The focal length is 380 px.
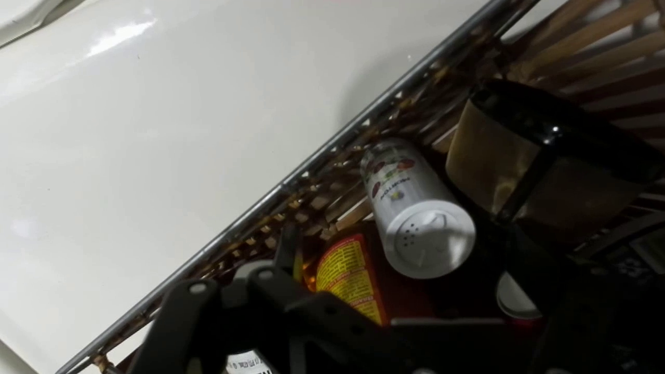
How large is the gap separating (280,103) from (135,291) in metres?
0.189

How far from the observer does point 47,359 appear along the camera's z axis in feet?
1.053

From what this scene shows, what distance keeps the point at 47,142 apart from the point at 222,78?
0.123 m

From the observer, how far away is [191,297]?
10.2 centimetres

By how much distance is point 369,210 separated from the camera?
0.270m

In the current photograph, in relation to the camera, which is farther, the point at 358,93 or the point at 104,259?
the point at 104,259

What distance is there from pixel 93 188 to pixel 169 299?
201 millimetres

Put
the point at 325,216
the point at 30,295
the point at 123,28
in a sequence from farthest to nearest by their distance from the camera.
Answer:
the point at 30,295 > the point at 325,216 > the point at 123,28

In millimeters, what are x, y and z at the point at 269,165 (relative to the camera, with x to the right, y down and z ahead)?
(-45, -16, 259)

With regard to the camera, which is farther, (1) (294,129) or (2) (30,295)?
(2) (30,295)

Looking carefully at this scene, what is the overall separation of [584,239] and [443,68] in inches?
4.00

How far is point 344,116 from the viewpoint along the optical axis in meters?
0.247

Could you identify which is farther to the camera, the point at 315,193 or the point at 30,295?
the point at 30,295

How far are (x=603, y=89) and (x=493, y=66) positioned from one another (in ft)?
0.183

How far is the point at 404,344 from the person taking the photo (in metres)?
0.077

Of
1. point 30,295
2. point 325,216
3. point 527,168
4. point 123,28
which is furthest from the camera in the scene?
point 30,295

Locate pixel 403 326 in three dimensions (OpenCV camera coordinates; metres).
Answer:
(0.017, 0.035, 0.096)

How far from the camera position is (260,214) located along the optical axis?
17.0 centimetres

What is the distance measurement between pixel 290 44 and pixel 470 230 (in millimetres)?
148

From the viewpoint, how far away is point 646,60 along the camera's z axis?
0.551 feet

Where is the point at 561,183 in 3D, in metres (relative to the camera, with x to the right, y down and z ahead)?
(0.092, -0.002, 0.154)

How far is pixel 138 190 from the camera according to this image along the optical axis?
0.262 meters

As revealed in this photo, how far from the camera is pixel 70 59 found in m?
0.227
